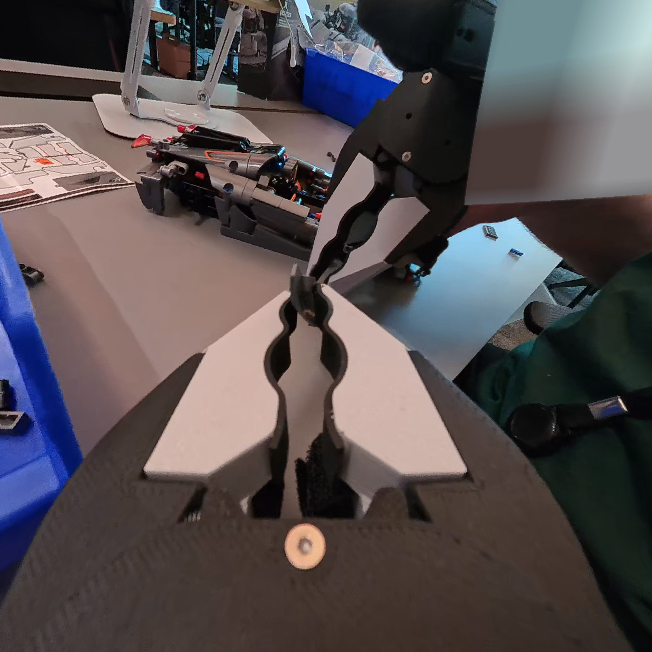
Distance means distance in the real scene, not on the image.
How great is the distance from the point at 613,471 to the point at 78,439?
251 millimetres

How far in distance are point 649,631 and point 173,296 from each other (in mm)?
284

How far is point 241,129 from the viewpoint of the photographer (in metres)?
0.502

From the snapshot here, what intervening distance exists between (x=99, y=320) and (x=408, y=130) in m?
0.219

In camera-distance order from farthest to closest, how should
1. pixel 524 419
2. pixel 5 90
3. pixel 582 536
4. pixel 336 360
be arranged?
1. pixel 5 90
2. pixel 524 419
3. pixel 582 536
4. pixel 336 360

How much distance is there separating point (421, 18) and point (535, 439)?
0.669ft

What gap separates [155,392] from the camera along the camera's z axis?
3.11 inches

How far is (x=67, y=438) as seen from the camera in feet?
0.258

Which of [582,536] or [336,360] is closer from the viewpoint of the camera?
[336,360]

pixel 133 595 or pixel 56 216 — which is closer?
pixel 133 595

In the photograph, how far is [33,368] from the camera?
0.221 ft

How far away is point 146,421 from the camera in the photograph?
0.072 m

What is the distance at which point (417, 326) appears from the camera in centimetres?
27.2

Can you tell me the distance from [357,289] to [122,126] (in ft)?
1.222

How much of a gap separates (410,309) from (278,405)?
0.228m

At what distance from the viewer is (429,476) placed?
65mm

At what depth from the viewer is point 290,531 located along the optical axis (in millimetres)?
51

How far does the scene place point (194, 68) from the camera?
4.451 feet

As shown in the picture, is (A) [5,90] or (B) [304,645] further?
(A) [5,90]

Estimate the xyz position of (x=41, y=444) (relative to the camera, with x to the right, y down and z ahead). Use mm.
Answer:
(-123, 51, 132)

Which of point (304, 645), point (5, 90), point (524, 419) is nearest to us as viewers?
point (304, 645)

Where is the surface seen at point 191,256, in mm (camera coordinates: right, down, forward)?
(-109, -57, 254)

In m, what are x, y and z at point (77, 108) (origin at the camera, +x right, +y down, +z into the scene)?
(-0.325, -0.283, 0.399)
